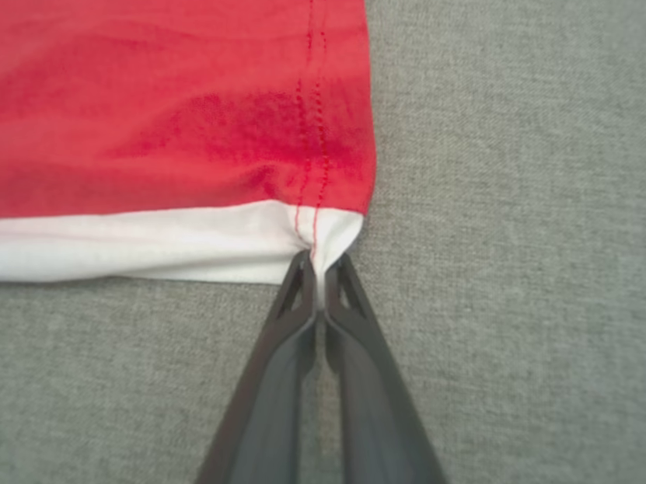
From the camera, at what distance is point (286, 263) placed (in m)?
0.10

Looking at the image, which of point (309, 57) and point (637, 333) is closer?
point (637, 333)

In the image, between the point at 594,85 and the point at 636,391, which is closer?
the point at 636,391

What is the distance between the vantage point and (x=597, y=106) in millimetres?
112

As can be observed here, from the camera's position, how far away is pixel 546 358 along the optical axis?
0.09 meters

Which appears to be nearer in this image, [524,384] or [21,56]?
[524,384]

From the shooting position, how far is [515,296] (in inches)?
3.71

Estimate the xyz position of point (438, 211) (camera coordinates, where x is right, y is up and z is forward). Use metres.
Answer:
(0.030, 0.008, 0.102)

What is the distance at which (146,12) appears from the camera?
12.0 cm

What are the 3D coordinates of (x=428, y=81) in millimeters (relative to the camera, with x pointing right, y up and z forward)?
(32, 48, 116)

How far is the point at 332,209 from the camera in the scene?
97mm

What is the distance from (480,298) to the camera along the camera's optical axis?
3.71 inches

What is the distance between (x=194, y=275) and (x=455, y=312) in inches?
2.55

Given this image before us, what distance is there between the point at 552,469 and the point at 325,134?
9.4 cm

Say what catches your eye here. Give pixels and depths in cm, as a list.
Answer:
- white hem (82, 251): 9.5 cm

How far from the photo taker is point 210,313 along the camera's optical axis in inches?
3.71

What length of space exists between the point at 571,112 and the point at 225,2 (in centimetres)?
11.3

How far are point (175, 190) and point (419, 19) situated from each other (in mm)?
97
